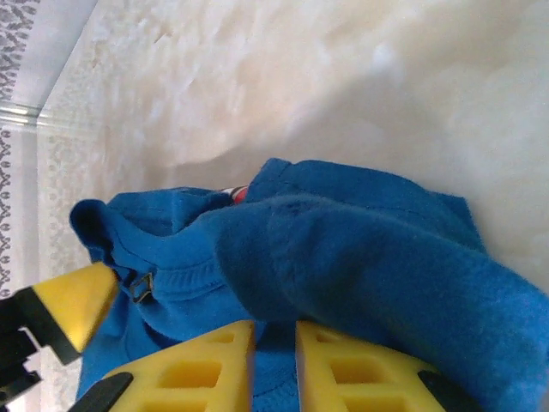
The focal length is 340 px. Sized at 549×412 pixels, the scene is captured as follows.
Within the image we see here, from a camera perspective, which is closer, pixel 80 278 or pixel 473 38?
pixel 473 38

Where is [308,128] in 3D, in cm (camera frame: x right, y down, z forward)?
(1.4, -3.3, 13.7)

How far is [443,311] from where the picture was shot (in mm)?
74

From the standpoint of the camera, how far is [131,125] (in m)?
0.276

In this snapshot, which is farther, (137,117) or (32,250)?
(32,250)

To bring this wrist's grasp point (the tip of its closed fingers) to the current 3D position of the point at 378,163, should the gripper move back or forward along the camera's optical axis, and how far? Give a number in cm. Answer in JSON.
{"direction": "forward", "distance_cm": 2.1}

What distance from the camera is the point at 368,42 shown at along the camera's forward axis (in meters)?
0.117

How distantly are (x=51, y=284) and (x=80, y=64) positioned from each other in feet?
0.949

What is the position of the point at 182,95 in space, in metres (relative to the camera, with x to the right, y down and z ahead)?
(-0.059, -0.072, 0.214)

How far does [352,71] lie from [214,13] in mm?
109

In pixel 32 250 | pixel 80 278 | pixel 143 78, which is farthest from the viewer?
pixel 32 250

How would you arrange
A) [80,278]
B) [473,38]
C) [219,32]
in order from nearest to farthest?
[473,38]
[219,32]
[80,278]

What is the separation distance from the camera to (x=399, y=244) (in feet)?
0.271

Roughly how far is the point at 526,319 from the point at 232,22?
0.178 metres

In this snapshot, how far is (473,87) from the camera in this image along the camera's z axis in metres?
0.093

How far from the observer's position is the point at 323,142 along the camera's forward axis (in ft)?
0.430

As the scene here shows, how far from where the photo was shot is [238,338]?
7.8 centimetres

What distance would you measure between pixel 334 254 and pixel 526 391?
0.156ft

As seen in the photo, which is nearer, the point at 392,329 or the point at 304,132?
the point at 392,329

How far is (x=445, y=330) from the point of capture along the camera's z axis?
0.239 ft

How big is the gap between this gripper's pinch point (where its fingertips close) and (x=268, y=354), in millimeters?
32

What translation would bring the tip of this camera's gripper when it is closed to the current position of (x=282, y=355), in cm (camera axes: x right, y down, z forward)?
(0.2, 1.7, 2.6)

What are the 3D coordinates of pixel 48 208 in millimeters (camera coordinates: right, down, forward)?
(-355, -2, 524)

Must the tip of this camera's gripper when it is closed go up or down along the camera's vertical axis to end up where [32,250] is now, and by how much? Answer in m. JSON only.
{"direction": "down", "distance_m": 0.042}

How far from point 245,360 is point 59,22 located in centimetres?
52.8

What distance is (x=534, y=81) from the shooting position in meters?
0.083

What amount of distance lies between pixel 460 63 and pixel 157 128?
0.652 feet
